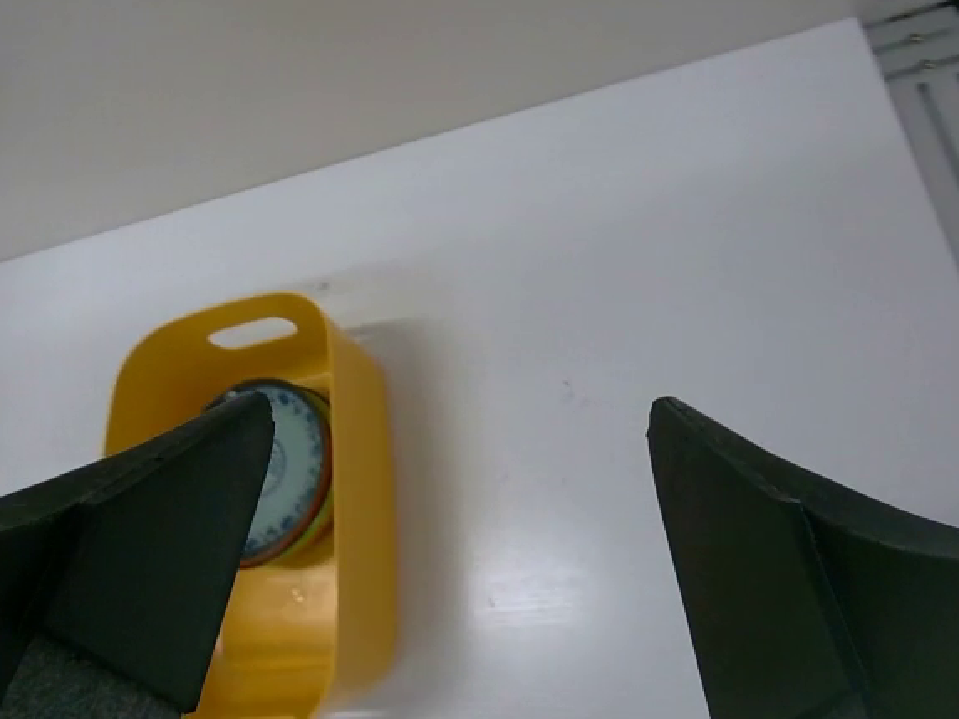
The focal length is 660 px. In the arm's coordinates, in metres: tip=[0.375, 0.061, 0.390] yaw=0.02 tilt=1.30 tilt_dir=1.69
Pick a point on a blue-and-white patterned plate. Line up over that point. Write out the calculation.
Blue-and-white patterned plate: pixel (297, 471)
Going straight down, the gripper lands at: (652, 549)
Offset right in the image ≈ -0.265 m
Offset up in the image ≈ 0.059 m
Image right, in the arm's axes = (cos(yaw), sin(yaw)) = (cos(0.02), sin(0.02)) = (1.000, 0.020)
Image up, in the arm's axes = (-sin(yaw), cos(yaw)) = (-0.020, 1.000)
Move = offset right × image right + offset up × image up = -0.265 × (1.000, 0.020) + 0.059 × (-0.020, 1.000) = (-0.266, 0.054) m
New position = tip + move = (0.375, 0.061) + (-0.266, 0.054) = (0.109, 0.115) m
Length of the move = √((-0.266)² + 0.054²) = 0.271 m
Already lined up (within 0.02 m)? 0.271 ≥ 0.02, so no
